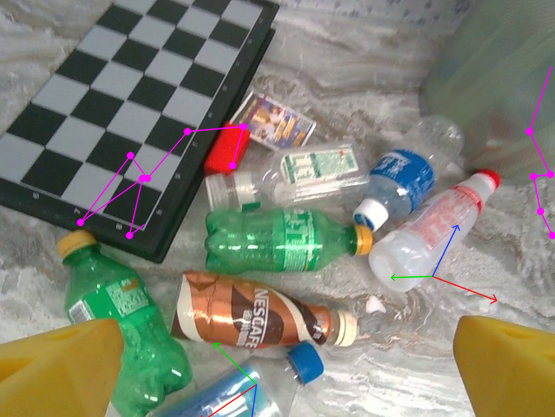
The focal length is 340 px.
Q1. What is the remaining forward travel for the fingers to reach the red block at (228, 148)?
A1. 28.5 centimeters

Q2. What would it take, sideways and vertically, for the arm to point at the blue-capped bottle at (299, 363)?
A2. 1.2 centimeters right, 16.5 centimeters down

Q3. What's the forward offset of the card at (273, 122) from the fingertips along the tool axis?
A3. 33.4 centimeters

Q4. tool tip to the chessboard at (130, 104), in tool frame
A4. 16.2 centimeters left, 1.8 centimeters up, 29.2 centimeters forward

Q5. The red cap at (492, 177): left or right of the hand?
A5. Right

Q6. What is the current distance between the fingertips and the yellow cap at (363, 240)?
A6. 25.1 centimeters

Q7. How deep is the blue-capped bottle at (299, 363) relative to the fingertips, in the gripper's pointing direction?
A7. 13.0 centimeters

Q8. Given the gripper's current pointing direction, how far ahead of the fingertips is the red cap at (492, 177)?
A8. 31.5 centimeters

